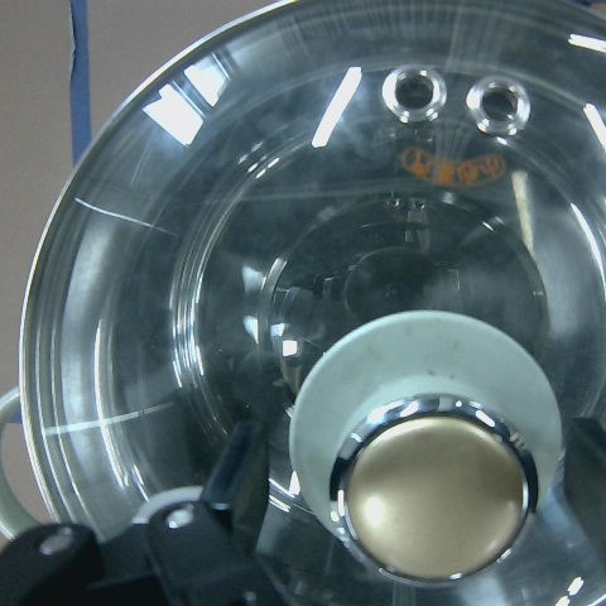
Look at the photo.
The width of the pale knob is 3.7 centimetres.
